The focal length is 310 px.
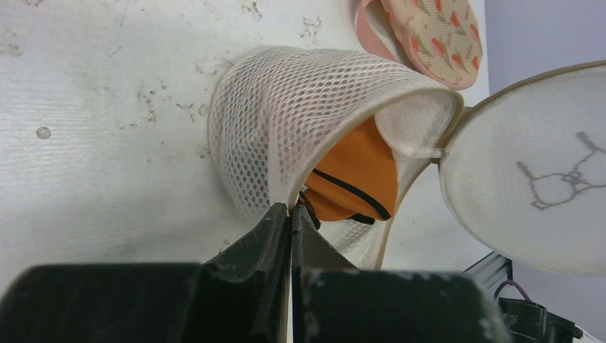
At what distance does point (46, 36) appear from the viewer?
0.586 feet

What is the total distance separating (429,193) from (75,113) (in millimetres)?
442

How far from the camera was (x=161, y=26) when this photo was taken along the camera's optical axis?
0.724 ft

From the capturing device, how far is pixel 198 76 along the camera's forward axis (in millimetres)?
238

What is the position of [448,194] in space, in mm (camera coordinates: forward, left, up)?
(235, -112, -14)

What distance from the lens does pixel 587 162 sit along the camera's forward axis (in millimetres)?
181

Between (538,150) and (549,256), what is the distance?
0.076 meters

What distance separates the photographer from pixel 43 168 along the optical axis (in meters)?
0.177

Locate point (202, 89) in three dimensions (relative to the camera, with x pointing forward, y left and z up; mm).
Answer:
(240, 77, 67)

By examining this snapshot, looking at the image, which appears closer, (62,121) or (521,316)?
(62,121)

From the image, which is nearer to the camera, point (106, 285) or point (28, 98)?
point (106, 285)

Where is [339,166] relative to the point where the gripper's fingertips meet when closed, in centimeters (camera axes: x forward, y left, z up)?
(5.9, -3.1, 2.3)

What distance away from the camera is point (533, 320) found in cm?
39.5

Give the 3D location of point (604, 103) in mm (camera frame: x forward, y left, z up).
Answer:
(168, -166, 39)

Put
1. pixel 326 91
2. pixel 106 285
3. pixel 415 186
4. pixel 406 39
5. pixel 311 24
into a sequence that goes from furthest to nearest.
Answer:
pixel 415 186
pixel 406 39
pixel 311 24
pixel 326 91
pixel 106 285

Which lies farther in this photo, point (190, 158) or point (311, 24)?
point (311, 24)

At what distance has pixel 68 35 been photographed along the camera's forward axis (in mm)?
185

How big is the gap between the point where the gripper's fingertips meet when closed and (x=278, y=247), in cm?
5.5

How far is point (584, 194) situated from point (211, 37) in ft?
0.920

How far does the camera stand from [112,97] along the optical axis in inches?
7.87

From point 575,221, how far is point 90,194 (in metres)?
0.308

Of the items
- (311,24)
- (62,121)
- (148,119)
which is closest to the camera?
(62,121)

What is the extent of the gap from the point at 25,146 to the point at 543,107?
0.303 m

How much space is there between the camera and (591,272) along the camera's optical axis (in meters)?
0.200

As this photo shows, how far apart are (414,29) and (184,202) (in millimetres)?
351

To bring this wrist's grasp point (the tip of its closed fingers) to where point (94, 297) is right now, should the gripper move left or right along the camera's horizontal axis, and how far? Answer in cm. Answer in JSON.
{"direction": "left", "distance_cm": 1.6}

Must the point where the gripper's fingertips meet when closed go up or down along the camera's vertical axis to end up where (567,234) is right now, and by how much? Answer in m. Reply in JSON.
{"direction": "down", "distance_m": 0.022}
